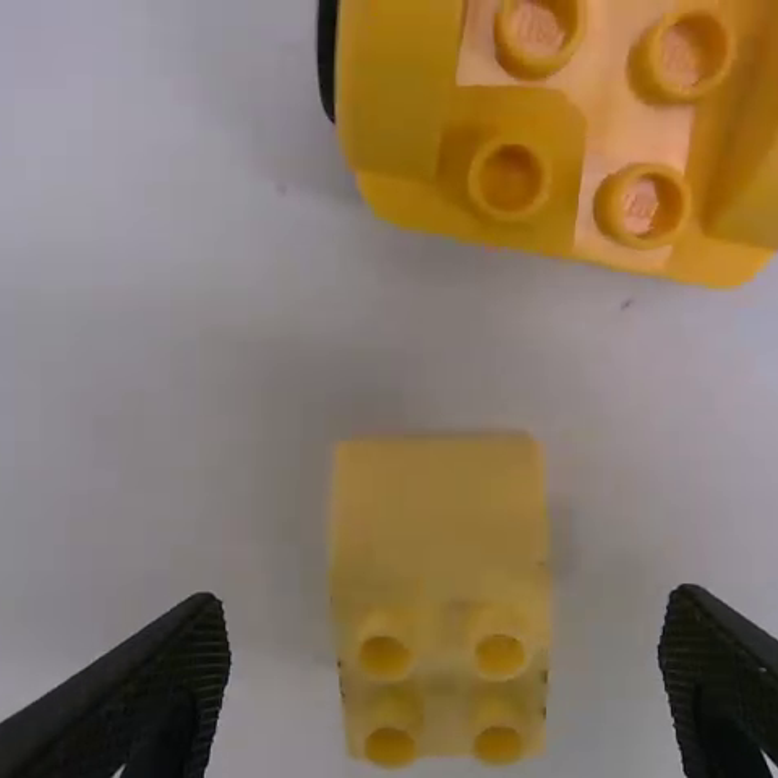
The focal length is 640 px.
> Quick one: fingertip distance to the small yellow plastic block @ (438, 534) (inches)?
Approximately 0.8 inches.
